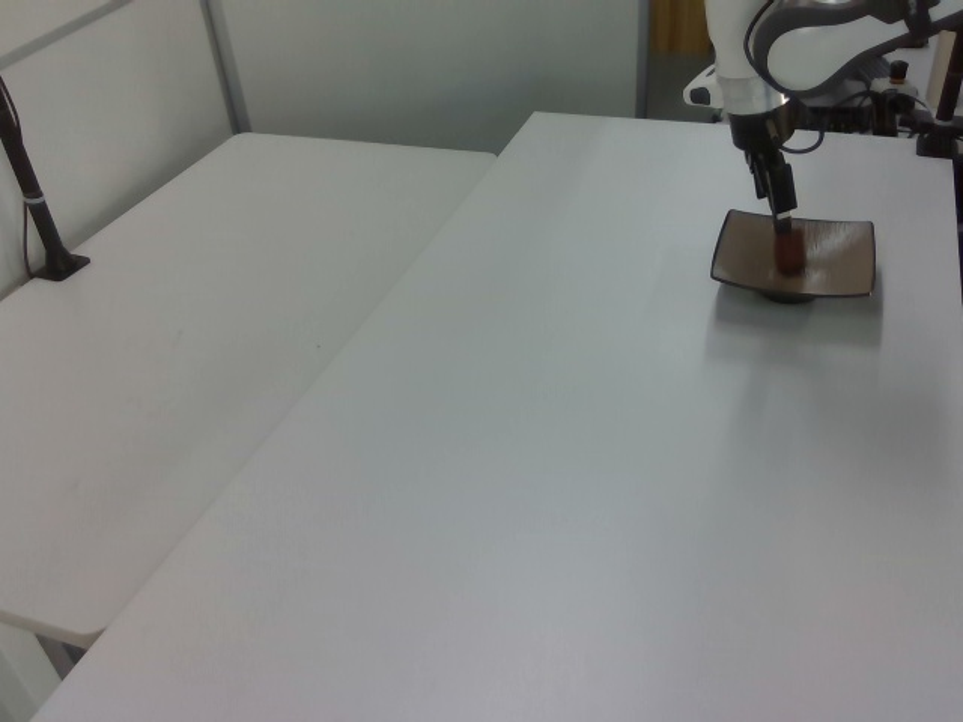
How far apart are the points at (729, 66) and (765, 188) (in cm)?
16.9
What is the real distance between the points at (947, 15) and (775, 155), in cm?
28.5
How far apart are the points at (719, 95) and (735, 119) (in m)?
0.04
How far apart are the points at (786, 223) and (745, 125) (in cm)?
14.2
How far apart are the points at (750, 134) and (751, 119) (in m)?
0.02
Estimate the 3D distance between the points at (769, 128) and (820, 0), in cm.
19.6
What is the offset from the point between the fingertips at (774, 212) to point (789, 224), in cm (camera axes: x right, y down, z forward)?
0.2, 2.4, -5.3
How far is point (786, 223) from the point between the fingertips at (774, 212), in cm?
5.9
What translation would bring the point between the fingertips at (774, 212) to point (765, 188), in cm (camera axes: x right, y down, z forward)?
-3.3, -1.9, -6.8
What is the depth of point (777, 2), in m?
1.01
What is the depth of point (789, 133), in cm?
112.6
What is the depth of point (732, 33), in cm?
103.6
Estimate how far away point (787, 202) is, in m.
1.14
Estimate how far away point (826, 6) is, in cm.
92.1
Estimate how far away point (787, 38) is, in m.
0.93
